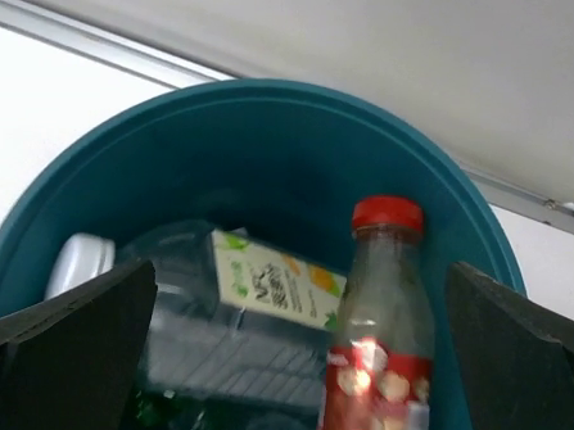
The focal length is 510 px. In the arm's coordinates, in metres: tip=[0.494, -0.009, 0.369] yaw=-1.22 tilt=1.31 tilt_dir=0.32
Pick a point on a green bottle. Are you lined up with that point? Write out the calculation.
Green bottle: at (152, 410)
Spot straight below the gripper: (281, 352)
Offset right in the image ≈ -0.075 m
Offset up in the image ≈ -0.029 m
Image right, in the arm's axes = (cos(yaw), sin(yaw)) = (cos(-1.22), sin(-1.22)) = (0.344, -0.939)
Image up, in the arm's axes = (-sin(yaw), cos(yaw)) = (0.939, 0.344)
Move = offset right × image right + offset up × image up = -0.075 × (0.344, -0.939) + (-0.029) × (0.939, 0.344) = (-0.053, 0.060) m
Goal = tip + move = (0.494, -0.009) + (-0.053, 0.060) = (0.441, 0.051) m
Distance to move = √((-0.053)² + 0.060²) = 0.080 m
Lined up (within 0.02 m)? 0.080 ≥ 0.02, so no
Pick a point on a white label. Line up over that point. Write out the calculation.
White label: at (261, 288)
Spot straight below the gripper: (281, 352)
Offset right in the image ≈ -0.012 m
Offset up in the image ≈ 0.031 m
Image right, in the arm's axes = (cos(yaw), sin(yaw)) = (cos(-1.22), sin(-1.22)) = (0.344, -0.939)
Image up, in the arm's axes = (-sin(yaw), cos(yaw)) = (0.939, 0.344)
Move = offset right × image right + offset up × image up = -0.012 × (0.344, -0.939) + 0.031 × (0.939, 0.344) = (0.025, 0.022) m
Goal = tip + move = (0.494, -0.009) + (0.025, 0.022) = (0.519, 0.013) m
Distance to move = √(0.025² + 0.022²) = 0.033 m
Lined up before moving (within 0.02 m)? 0.033 ≥ 0.02, so no
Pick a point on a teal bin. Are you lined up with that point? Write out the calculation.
Teal bin: at (36, 225)
Spot straight below the gripper: (281, 352)
Offset right in the image ≈ -0.121 m
Offset up in the image ≈ 0.047 m
Image right, in the arm's axes = (cos(yaw), sin(yaw)) = (cos(-1.22), sin(-1.22)) = (0.344, -0.939)
Image up, in the arm's axes = (-sin(yaw), cos(yaw)) = (0.939, 0.344)
Move = offset right × image right + offset up × image up = -0.121 × (0.344, -0.939) + 0.047 × (0.939, 0.344) = (0.003, 0.130) m
Goal = tip + move = (0.494, -0.009) + (0.003, 0.130) = (0.497, 0.121) m
Distance to move = √(0.003² + 0.130²) = 0.130 m
Lined up (within 0.02 m)? 0.130 ≥ 0.02, so no
